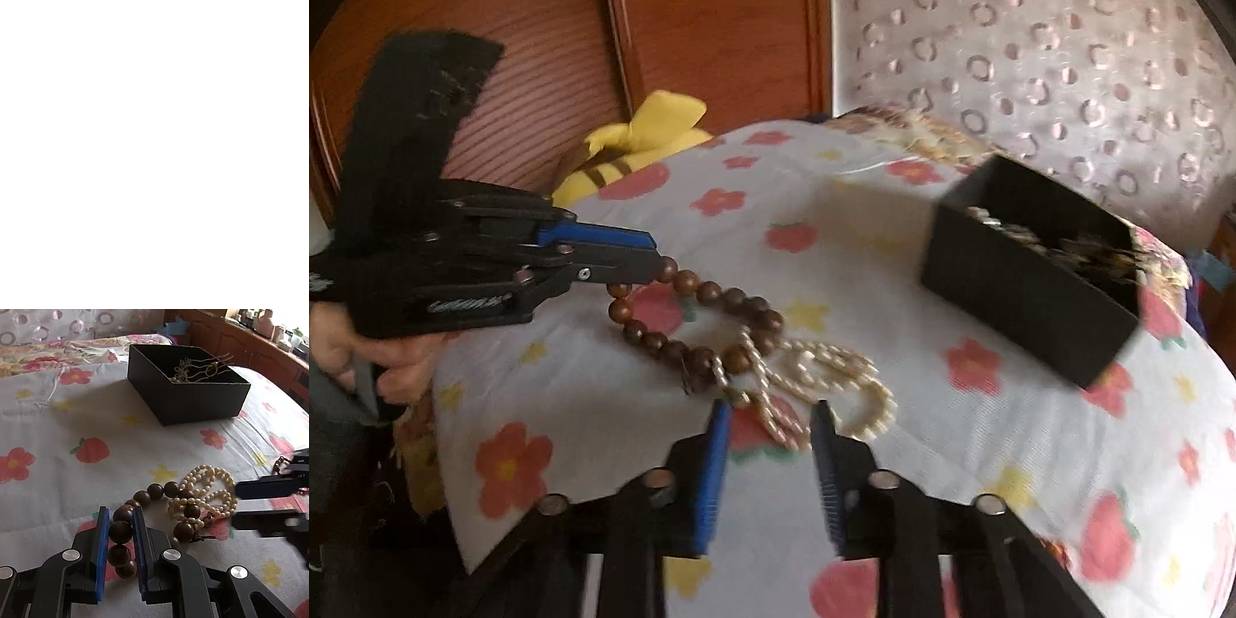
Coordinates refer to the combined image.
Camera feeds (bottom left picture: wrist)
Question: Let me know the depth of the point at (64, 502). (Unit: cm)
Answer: Estimated at 16.3 centimeters.

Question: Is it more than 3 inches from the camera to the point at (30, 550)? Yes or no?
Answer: yes

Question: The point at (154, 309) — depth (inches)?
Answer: Somewhere near 71.2 inches.

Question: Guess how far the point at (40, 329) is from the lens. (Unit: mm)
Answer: Maybe 1458 millimeters.

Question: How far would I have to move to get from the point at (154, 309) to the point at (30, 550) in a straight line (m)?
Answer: Straight line: 2.336 meters.

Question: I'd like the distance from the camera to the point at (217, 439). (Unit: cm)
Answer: The point at (217, 439) sits about 25.6 centimeters away.

